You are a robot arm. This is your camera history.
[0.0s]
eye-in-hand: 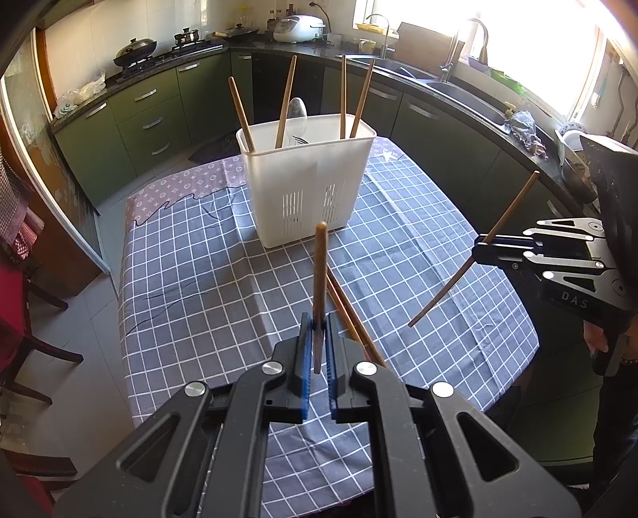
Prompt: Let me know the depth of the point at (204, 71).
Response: Approx. 1134 millimetres.

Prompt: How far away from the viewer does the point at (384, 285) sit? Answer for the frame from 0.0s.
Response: Approx. 320 millimetres.

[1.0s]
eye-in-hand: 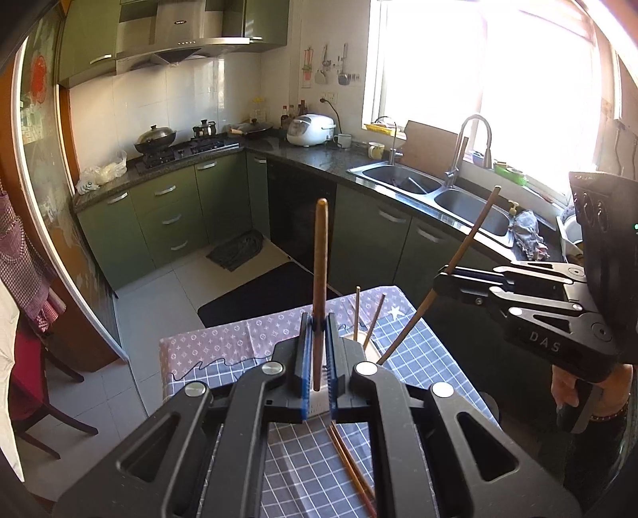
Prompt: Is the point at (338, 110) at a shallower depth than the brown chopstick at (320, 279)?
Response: No.

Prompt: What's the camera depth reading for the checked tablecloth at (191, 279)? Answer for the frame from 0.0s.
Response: Approx. 301 millimetres.

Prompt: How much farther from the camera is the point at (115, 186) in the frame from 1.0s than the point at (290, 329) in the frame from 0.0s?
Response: 796 millimetres.

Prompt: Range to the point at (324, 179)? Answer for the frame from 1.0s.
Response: Approx. 1155 millimetres.

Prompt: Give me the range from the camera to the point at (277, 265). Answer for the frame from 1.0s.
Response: Approx. 1772 millimetres.

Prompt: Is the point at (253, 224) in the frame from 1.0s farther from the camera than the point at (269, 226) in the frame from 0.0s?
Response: Yes.

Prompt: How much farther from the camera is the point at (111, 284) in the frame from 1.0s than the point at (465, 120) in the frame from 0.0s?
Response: 709 millimetres.

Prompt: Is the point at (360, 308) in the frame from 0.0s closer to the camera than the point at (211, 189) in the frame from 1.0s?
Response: Yes.

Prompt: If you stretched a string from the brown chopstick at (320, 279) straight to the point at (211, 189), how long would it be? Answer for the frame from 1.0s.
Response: Approx. 1718 millimetres.

